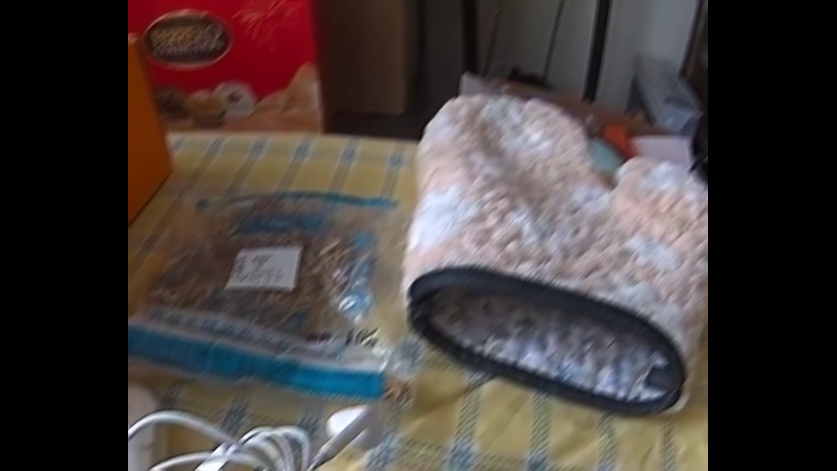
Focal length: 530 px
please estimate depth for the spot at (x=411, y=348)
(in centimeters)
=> 21.0 cm
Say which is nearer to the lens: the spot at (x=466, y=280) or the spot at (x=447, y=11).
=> The spot at (x=466, y=280)
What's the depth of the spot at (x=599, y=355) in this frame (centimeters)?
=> 20.7 cm
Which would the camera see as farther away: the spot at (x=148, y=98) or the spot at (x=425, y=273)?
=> The spot at (x=148, y=98)
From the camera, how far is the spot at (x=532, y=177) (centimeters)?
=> 26.0 cm
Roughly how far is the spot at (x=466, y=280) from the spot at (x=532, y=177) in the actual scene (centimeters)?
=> 10.2 cm
